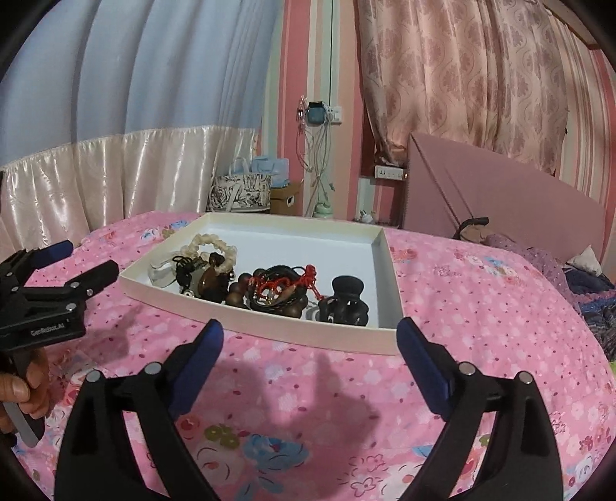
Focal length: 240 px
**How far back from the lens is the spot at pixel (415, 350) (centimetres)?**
Looks like 8.8 centimetres.

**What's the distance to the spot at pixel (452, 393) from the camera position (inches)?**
Its depth is about 2.4 inches.

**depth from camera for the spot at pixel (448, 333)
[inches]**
Close to 8.7 inches.

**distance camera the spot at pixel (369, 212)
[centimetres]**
Somewhere near 125.7 centimetres.

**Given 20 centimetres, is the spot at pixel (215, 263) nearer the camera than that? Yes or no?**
No.

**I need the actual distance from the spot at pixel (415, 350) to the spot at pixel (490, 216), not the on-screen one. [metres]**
About 1.361 metres, straight-line.

